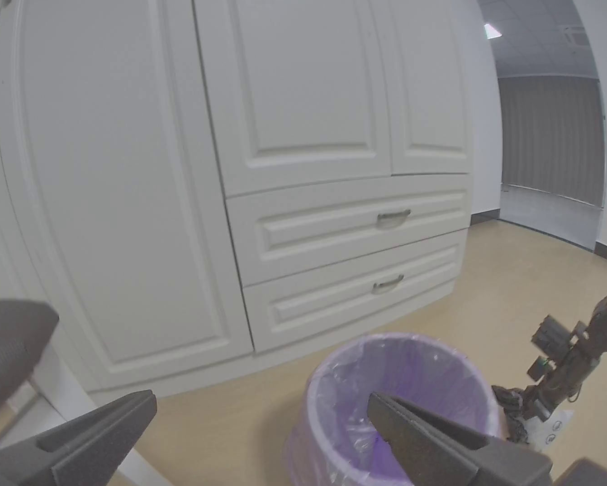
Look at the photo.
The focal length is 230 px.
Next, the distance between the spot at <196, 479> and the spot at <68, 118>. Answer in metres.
0.70 m
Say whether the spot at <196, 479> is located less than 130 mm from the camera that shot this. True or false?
False
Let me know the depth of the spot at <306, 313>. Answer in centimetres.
56 cm
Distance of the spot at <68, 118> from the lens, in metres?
0.25 m
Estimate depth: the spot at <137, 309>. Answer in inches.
15 in
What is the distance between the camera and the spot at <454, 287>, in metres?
0.91 m
